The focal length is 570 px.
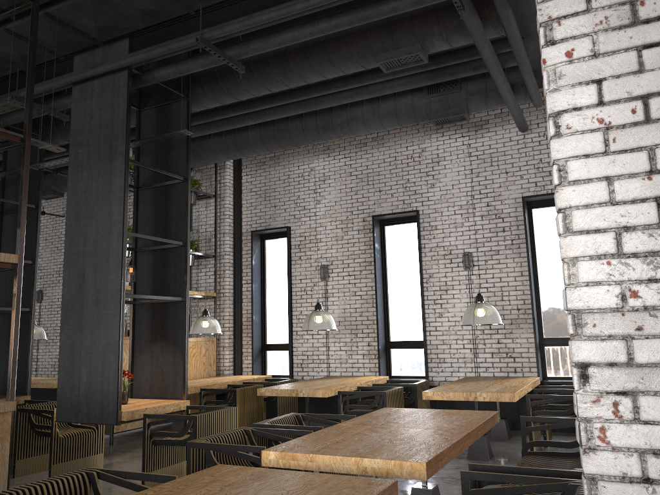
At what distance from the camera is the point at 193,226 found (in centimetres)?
1093

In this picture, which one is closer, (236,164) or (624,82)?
(624,82)

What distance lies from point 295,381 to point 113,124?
5.09m

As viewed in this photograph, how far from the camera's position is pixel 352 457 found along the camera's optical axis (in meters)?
3.11

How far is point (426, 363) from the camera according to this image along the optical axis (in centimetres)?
877

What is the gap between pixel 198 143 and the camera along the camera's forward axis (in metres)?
9.31

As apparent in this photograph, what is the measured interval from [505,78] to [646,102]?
5525mm

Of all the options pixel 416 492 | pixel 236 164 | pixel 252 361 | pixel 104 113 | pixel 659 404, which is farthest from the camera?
pixel 236 164

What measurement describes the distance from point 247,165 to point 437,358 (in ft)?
16.5

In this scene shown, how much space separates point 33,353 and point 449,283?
959cm

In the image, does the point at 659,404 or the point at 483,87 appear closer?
the point at 659,404

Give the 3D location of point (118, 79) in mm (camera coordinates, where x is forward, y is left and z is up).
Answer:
(6016, 2222, 1645)

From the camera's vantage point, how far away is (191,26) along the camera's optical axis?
21.8ft

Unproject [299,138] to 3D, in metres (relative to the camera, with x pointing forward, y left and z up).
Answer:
(8.61, 0.46, 1.46)

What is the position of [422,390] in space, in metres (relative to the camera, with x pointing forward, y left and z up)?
(7.97, -1.29, -2.15)

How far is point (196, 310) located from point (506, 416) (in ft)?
17.5

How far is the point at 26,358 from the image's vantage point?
7531 millimetres

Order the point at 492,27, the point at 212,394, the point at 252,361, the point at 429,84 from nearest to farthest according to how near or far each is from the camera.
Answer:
the point at 492,27, the point at 429,84, the point at 212,394, the point at 252,361

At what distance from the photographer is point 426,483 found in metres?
4.37

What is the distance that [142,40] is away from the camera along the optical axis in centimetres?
694

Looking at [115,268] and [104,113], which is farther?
[104,113]

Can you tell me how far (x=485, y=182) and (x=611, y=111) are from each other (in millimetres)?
7485

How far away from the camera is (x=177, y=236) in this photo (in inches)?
262
